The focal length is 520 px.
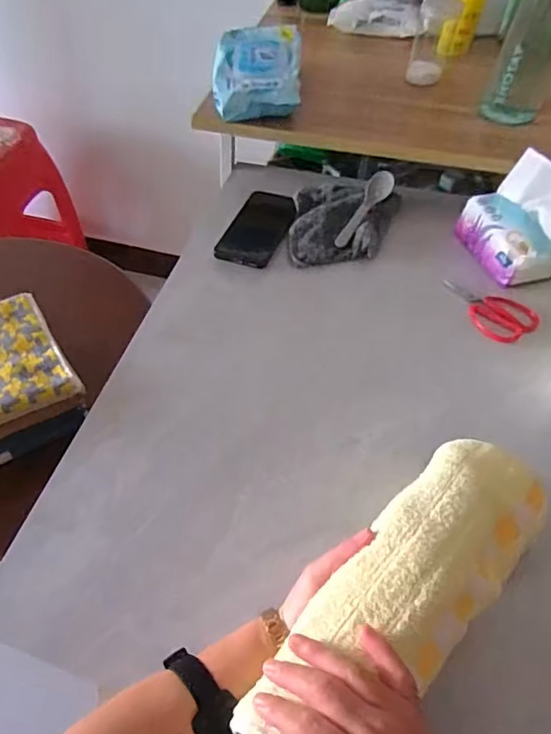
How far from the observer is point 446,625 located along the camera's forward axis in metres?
0.358

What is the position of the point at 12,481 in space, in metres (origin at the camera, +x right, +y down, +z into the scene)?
(-0.321, 0.140, 0.573)

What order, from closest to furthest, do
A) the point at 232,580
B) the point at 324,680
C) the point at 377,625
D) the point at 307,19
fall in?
the point at 324,680, the point at 377,625, the point at 232,580, the point at 307,19

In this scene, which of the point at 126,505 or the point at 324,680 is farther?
the point at 126,505

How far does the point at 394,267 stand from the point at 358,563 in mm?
452

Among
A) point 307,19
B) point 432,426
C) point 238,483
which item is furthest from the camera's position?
point 307,19

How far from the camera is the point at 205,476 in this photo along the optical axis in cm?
51.1

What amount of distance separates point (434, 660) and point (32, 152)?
1299 mm

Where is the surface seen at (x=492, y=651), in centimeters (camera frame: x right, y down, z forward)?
(17.7, 24.1, 44.1)

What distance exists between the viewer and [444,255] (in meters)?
0.753

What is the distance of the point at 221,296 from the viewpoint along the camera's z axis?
67.7 centimetres

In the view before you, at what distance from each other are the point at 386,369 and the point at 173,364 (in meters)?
0.244

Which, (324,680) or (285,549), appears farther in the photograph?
(285,549)

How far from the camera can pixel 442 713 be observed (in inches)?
16.10

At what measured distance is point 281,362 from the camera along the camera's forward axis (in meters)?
0.619

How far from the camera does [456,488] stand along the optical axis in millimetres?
433

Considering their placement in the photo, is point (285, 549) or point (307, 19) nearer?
point (285, 549)

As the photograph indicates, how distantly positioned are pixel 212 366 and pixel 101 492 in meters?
0.195

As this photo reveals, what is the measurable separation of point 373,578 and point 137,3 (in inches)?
52.86

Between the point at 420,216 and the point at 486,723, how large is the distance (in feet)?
2.033

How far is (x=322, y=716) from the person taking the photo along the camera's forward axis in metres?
0.284

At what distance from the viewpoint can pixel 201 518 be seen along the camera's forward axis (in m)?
0.485

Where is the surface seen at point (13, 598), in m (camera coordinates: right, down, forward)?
(-0.231, 0.206, 0.402)
